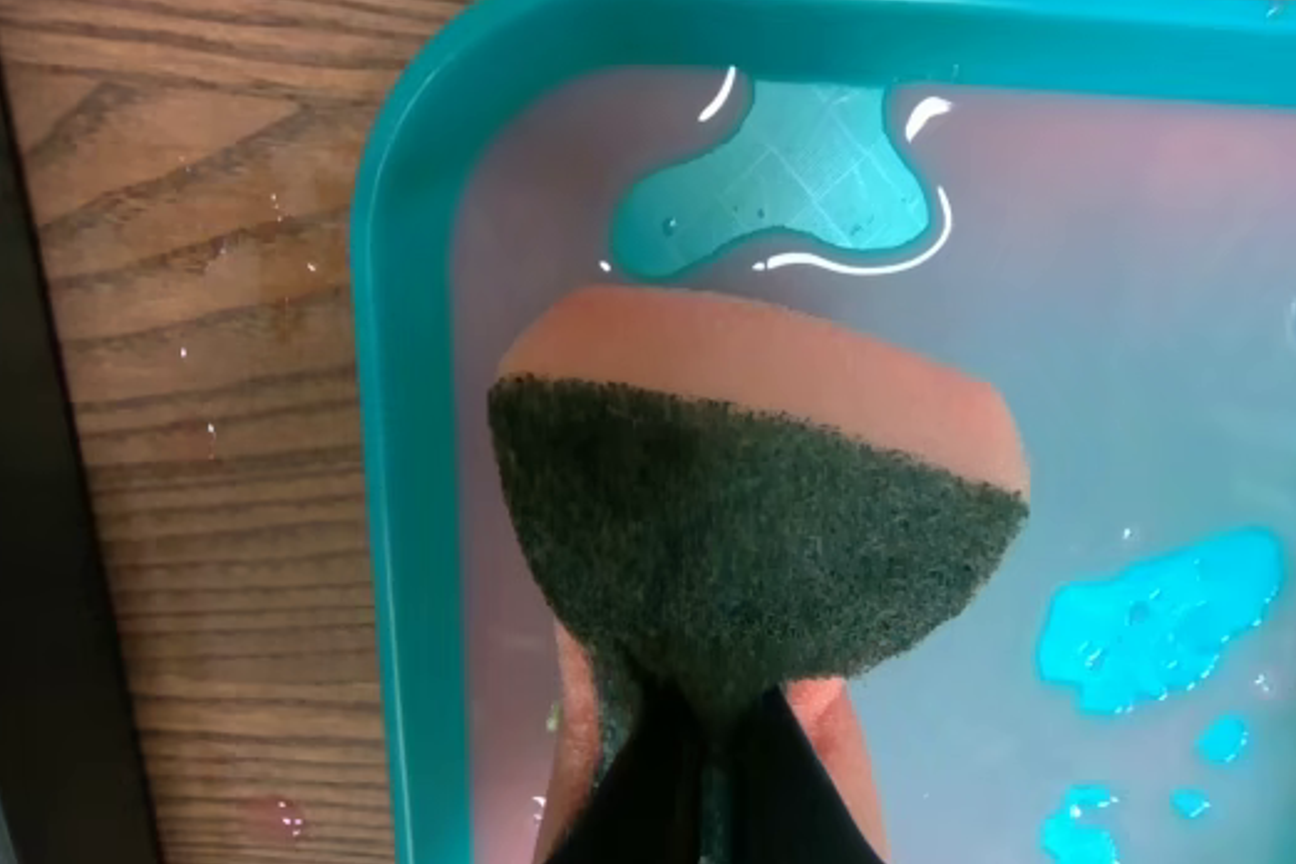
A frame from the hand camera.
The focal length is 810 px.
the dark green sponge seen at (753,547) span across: 3 cm
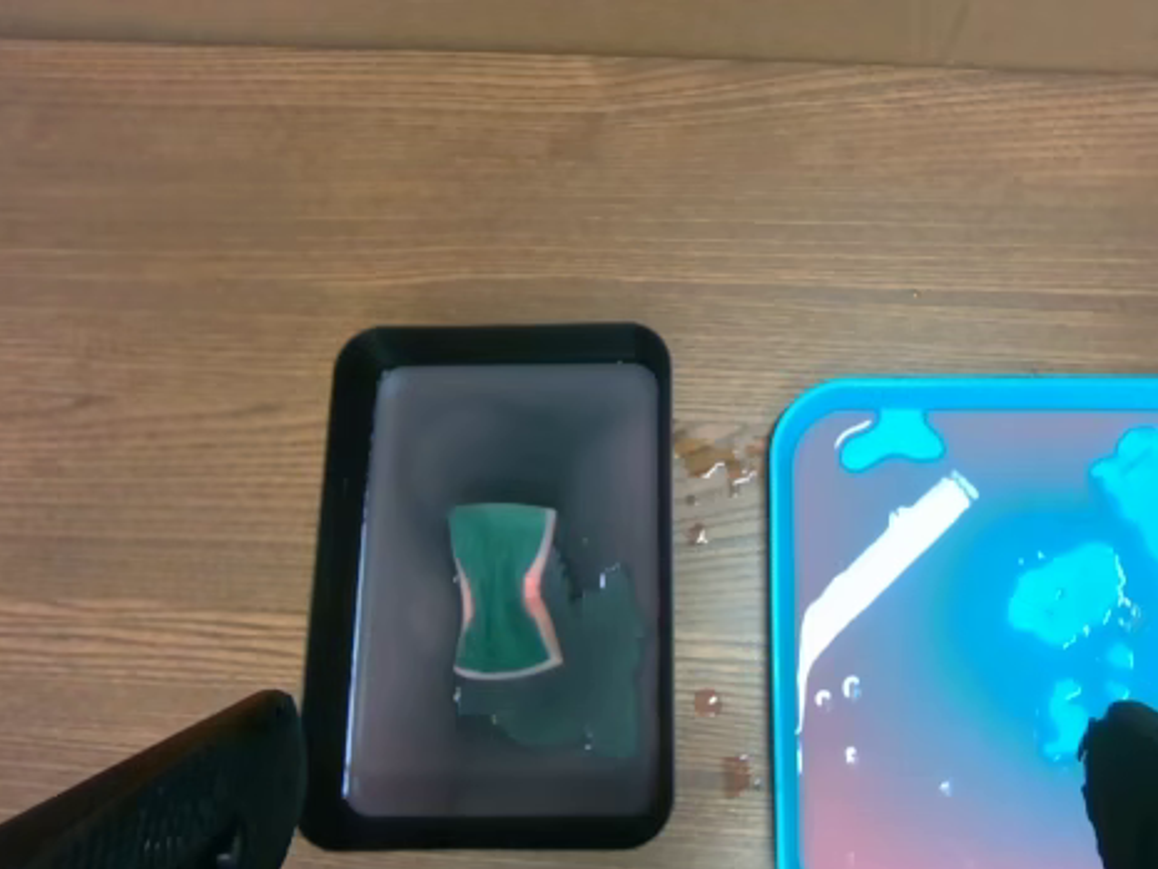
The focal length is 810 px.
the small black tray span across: 19 cm
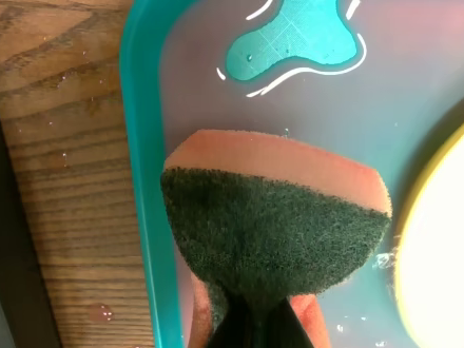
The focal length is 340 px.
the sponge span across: 5 cm
